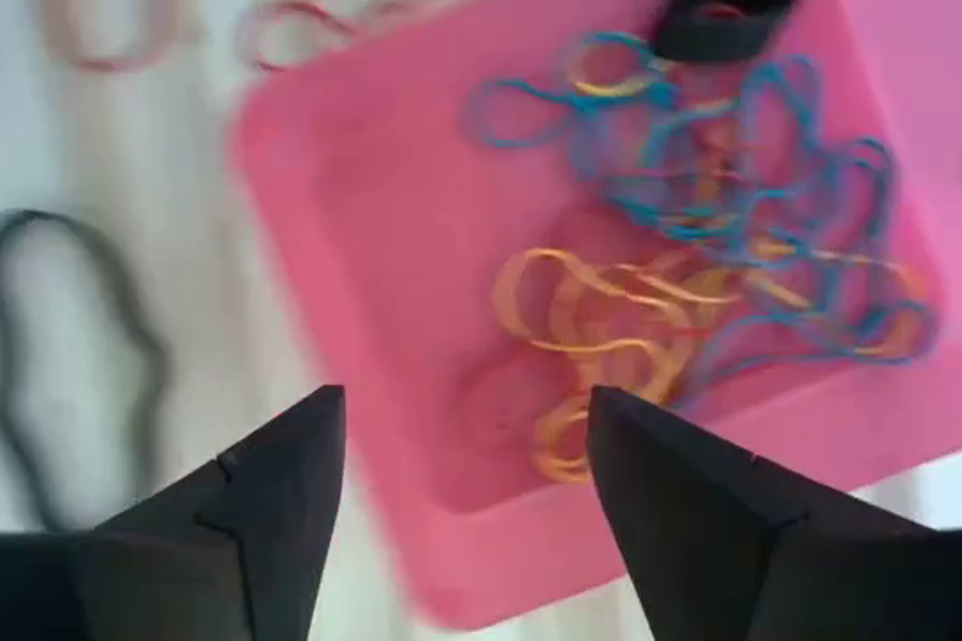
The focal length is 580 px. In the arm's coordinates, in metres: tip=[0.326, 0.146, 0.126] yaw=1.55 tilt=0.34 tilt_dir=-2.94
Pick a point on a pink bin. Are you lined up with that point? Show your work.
Pink bin: pixel (402, 208)
Spot straight below the gripper: (472, 351)
Gap right in the picture ≈ -0.029 m
Gap up in the picture ≈ 0.059 m
Picture right, in the arm's axes = (cos(yaw), sin(yaw)) = (cos(1.55), sin(1.55)) = (0.021, 1.000)
Picture up, in the arm's axes = (-sin(yaw), cos(yaw)) = (-1.000, 0.021)
Move = gap right × picture right + gap up × picture up = -0.029 × (0.021, 1.000) + 0.059 × (-1.000, 0.021) = (-0.060, -0.028) m
Goal = tip + move = (0.326, 0.146) + (-0.060, -0.028) = (0.266, 0.118) m
Distance to move = √((-0.060)² + (-0.028)²) = 0.066 m
Lined up (within 0.02 m)? 0.066 ≥ 0.02, so no
